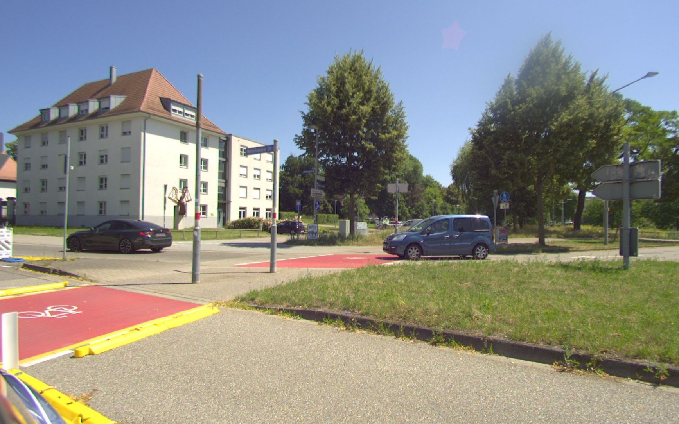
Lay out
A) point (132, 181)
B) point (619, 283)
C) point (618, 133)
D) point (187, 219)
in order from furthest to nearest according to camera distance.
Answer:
1. point (187, 219)
2. point (132, 181)
3. point (618, 133)
4. point (619, 283)

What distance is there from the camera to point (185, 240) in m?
16.4

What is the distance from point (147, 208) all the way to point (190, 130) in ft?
33.6

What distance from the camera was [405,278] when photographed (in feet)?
29.4

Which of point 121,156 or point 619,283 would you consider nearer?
point 619,283

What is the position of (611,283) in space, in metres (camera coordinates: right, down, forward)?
(5.95, 1.53, 8.41)

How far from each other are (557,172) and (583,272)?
12.5 meters

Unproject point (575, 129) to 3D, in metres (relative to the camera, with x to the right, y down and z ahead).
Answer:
(11.66, -3.98, 18.99)

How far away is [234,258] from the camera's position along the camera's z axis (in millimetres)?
15740

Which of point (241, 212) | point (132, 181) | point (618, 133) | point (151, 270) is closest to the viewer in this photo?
point (151, 270)

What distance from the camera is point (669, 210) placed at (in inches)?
2700

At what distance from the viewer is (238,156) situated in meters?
52.1

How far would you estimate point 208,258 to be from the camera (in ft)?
51.7

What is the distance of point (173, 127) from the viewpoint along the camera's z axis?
4301 centimetres

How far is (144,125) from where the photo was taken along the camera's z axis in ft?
131

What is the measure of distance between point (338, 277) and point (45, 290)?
603 centimetres

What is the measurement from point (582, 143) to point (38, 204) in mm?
57314

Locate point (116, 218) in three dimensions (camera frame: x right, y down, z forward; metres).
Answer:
(-23.36, 0.67, 41.47)

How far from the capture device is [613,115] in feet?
62.7

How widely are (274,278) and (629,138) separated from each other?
20.1 metres

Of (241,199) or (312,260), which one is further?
(241,199)

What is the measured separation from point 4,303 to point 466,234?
1326 centimetres

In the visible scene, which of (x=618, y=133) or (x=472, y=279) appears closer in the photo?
(x=472, y=279)
